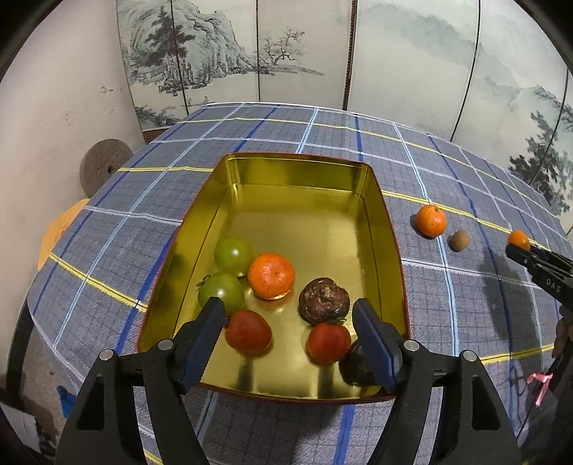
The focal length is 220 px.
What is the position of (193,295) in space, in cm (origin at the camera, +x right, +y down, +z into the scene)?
(-8.4, 4.8, 18.2)

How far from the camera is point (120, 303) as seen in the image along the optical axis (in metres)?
0.17

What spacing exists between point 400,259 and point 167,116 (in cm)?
158.4

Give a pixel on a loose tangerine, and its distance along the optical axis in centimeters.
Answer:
[432, 221], 21.2 centimeters

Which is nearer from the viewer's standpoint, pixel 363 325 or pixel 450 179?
pixel 363 325

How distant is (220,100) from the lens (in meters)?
1.02

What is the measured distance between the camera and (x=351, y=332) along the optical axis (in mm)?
165

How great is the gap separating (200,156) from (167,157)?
7.7 cm

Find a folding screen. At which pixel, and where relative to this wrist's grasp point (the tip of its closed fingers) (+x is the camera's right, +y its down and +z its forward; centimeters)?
(287, 54), offset (0.1, -87.1, 58.1)

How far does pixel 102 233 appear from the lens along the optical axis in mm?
230

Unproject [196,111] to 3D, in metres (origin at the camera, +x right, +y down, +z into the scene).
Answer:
(-0.258, -0.371, 0.507)

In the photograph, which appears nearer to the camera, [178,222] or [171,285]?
[171,285]

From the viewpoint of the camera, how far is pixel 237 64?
838mm

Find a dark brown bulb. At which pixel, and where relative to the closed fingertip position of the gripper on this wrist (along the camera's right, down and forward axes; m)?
[358, 365], offset (0.050, 0.051, -0.001)

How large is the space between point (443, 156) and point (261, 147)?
40.4 centimetres

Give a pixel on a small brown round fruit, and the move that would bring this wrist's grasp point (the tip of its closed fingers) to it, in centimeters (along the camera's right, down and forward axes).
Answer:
[459, 240], offset (20.9, -3.6, 7.6)

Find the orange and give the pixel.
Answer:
[518, 239]

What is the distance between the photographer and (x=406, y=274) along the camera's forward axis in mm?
199

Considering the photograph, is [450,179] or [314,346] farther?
[450,179]

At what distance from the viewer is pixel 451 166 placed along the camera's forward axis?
1.162ft

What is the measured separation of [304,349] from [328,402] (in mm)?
63

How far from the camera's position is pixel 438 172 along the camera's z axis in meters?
0.33
